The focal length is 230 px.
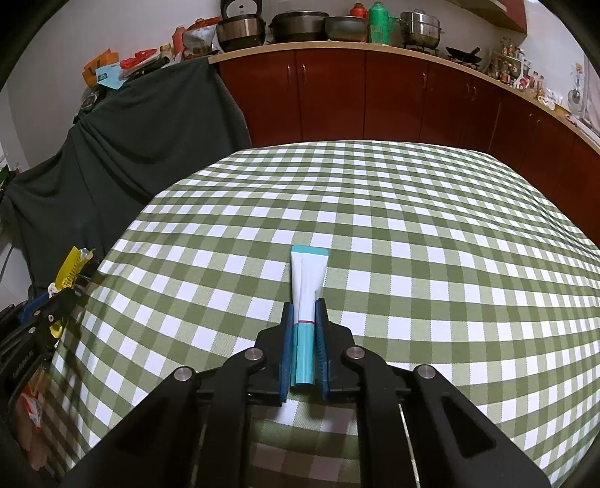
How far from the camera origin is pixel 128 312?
5.64 inches

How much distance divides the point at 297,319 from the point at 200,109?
3.850 feet

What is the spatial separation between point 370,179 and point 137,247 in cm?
27.5

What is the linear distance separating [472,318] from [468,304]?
0.038ft

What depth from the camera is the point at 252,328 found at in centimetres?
13.9

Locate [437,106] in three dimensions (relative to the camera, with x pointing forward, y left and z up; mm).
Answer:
(981, -780, 857)

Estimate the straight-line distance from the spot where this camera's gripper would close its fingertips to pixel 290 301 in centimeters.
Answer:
2.2

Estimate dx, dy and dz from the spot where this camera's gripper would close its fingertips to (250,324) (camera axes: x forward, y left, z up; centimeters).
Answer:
(1.2, 3.5, -1.0)

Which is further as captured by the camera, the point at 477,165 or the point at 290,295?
the point at 477,165

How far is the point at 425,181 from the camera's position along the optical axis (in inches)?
10.35

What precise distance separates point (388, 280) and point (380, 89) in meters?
1.21

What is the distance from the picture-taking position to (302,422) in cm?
10.0

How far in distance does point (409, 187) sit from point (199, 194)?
0.25 metres

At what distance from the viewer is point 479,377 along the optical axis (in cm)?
10.1

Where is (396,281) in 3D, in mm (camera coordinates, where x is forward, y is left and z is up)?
(153, -66, -20)

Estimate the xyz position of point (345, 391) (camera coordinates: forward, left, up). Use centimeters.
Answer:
(6.4, -1.3, -4.5)

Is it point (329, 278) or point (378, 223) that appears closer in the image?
point (329, 278)

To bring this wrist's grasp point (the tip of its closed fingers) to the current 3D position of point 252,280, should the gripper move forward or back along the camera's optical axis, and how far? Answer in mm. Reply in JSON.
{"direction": "forward", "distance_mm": 32}

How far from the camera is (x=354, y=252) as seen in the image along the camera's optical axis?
17.1 cm

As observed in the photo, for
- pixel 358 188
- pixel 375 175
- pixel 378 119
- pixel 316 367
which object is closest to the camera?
pixel 316 367

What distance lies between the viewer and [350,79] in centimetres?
88.5

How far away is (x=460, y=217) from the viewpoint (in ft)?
0.67

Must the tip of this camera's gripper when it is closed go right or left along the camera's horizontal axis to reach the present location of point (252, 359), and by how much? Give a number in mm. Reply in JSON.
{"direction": "left", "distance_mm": 19}

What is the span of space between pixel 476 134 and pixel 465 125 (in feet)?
0.46

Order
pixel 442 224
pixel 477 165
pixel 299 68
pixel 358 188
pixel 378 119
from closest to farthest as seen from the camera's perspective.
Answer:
pixel 442 224 < pixel 358 188 < pixel 477 165 < pixel 299 68 < pixel 378 119

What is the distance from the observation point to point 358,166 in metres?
0.29

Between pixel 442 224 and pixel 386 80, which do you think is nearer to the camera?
pixel 442 224
